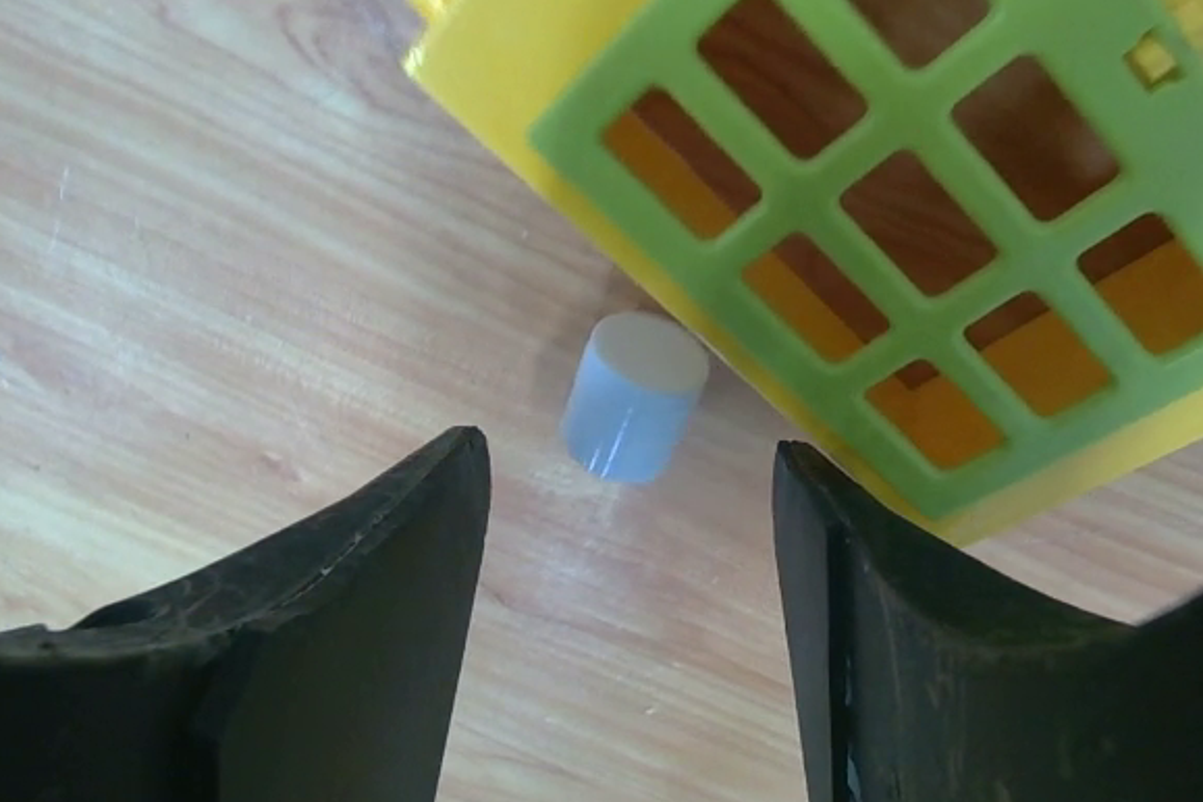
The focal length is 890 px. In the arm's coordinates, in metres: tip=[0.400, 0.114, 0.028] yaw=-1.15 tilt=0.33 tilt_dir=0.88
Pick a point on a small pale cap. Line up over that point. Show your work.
Small pale cap: at (634, 397)
Where the gripper would land: (626, 451)
Error right in the image ≈ 0.002 m
Error up in the image ≈ 0.013 m
Image right, in the arm's axes = (cos(yaw), sin(yaw)) = (cos(-1.15), sin(-1.15)) = (0.408, -0.913)
Image up, in the arm's axes = (-sin(yaw), cos(yaw)) = (0.913, 0.408)
Move = error right · image right + error up · image up = 0.002 · (0.408, -0.913) + 0.013 · (0.913, 0.408) = (0.013, 0.003) m
New position = tip + move = (0.400, 0.114) + (0.013, 0.003) = (0.413, 0.117) m
Distance to move = √(0.013² + 0.003²) = 0.013 m
Already lined up (within 0.02 m)? 0.013 < 0.02, so yes
